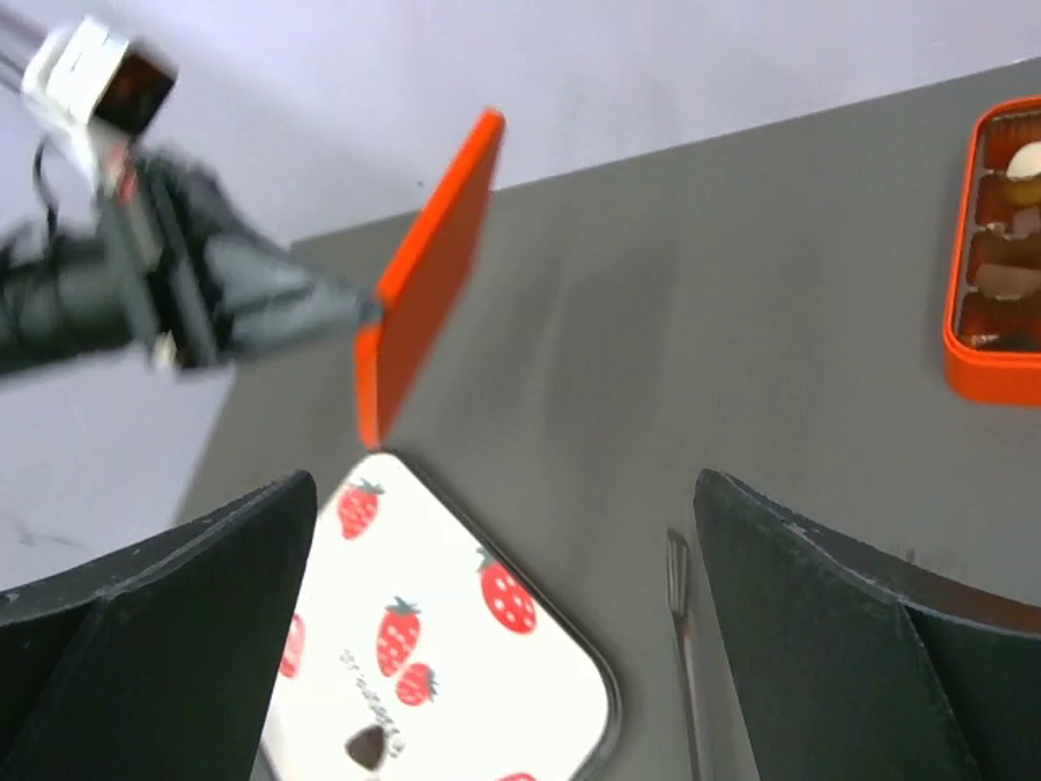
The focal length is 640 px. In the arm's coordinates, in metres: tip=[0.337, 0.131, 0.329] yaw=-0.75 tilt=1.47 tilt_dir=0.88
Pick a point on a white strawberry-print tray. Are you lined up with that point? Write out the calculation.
White strawberry-print tray: at (420, 646)
Spot straight below the gripper: (781, 680)
Offset right in the picture ≈ -0.274 m
Offset up in the picture ≈ 0.049 m
Picture right, in the arm's axes = (cos(yaw), sin(yaw)) = (cos(-0.75), sin(-0.75)) = (0.732, -0.682)
Picture up, in the arm's axes = (-sin(yaw), cos(yaw)) = (0.682, 0.732)
Move = offset right · picture right + offset up · picture up = -0.274 · (0.732, -0.682) + 0.049 · (0.682, 0.732) = (-0.167, 0.223) m
New position = tip + move = (0.337, 0.131) + (-0.167, 0.223) = (0.170, 0.354) m
Length of the move = √((-0.167)² + 0.223²) = 0.279 m
Lined up (within 0.02 m)? 0.279 ≥ 0.02, so no
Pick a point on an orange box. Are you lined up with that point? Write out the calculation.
Orange box: at (988, 332)
Spot straight below the gripper: (781, 680)
Offset right in the picture ≈ 0.164 m
Offset up in the picture ≈ 0.175 m
Picture right, in the arm's axes = (cos(yaw), sin(yaw)) = (cos(-0.75), sin(-0.75)) = (0.732, -0.682)
Picture up, in the arm's axes = (-sin(yaw), cos(yaw)) = (0.682, 0.732)
Move = offset right · picture right + offset up · picture up = 0.164 · (0.732, -0.682) + 0.175 · (0.682, 0.732) = (0.239, 0.016) m
New position = tip + move = (0.337, 0.131) + (0.239, 0.016) = (0.576, 0.147) m
Length of the move = √(0.239² + 0.016²) = 0.240 m
Lined up (within 0.02 m)? 0.240 ≥ 0.02, so no
